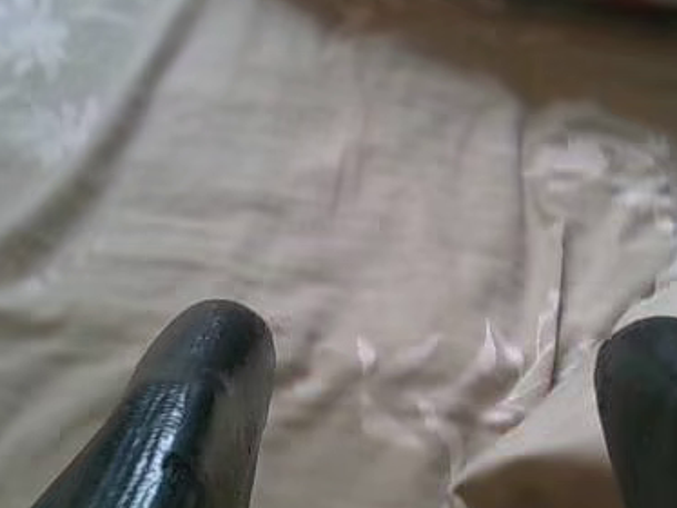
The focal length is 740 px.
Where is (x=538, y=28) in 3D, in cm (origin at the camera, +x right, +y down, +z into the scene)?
(16.8, -18.9, 61.7)

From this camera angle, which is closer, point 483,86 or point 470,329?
point 470,329

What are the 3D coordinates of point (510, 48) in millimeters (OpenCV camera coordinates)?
(141, -167, 599)

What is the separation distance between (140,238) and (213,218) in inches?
1.76

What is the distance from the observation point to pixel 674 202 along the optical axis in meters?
0.53

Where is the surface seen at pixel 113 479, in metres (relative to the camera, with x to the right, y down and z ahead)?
(-0.019, 0.019, 0.062)

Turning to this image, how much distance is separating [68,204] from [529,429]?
29.3cm

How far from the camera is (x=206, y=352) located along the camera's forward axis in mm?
83

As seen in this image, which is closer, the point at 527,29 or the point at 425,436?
the point at 425,436

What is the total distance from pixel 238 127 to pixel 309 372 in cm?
19.2

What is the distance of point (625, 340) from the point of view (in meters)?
0.10

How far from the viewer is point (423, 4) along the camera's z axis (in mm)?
615

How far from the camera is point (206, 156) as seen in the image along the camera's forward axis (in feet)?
1.58

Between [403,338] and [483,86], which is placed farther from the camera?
[483,86]

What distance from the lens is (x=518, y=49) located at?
0.60 metres

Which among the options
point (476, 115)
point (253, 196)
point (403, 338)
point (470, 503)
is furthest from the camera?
point (476, 115)

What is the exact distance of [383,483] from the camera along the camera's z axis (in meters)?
0.36

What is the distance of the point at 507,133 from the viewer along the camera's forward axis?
0.54m

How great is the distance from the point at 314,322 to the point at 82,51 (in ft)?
0.86

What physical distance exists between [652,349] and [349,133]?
17.26 inches

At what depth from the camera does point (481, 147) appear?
0.53 meters

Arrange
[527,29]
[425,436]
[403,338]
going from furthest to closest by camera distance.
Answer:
[527,29], [403,338], [425,436]

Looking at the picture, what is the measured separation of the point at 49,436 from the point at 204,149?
0.691ft
